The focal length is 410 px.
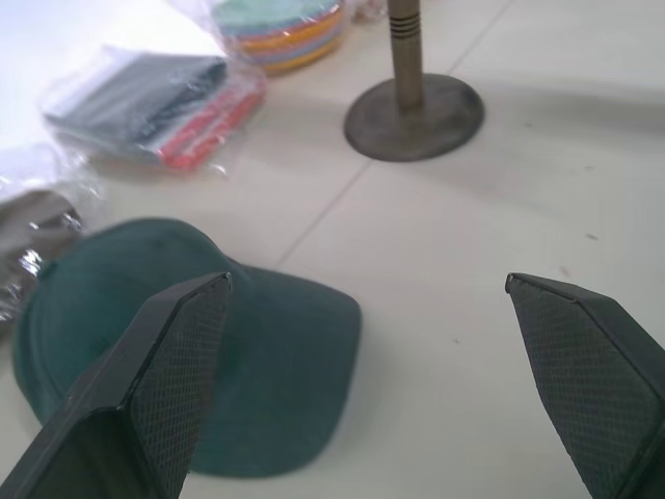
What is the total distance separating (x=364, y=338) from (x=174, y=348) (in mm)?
237

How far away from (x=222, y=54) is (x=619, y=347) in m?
0.59

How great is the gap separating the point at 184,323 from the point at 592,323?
72 millimetres

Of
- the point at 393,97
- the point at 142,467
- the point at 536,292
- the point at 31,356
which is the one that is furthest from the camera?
the point at 393,97

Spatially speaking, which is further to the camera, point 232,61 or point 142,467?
point 232,61

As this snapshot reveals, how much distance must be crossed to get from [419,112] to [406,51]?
0.215ft

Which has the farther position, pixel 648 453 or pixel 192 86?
pixel 192 86

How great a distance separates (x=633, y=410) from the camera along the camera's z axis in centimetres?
6.1

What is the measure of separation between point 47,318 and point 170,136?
0.28m

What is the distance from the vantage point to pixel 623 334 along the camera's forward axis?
0.224ft

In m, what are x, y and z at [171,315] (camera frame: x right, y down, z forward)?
(-0.028, 0.011, 0.072)

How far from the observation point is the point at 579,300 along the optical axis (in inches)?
3.03

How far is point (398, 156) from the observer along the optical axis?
0.41m

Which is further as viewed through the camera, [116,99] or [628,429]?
[116,99]

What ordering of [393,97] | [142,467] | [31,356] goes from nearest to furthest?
1. [142,467]
2. [31,356]
3. [393,97]

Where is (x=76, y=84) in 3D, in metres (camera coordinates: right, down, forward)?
(-0.375, -0.244, 0.596)

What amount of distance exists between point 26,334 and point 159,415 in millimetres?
280

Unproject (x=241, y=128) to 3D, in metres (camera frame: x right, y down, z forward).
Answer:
(-0.117, -0.158, 0.530)

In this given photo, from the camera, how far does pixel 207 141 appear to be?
49.7 centimetres

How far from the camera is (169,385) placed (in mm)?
68

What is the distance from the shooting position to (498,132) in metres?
0.41

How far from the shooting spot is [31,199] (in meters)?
0.46

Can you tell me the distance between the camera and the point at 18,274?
15.35 inches
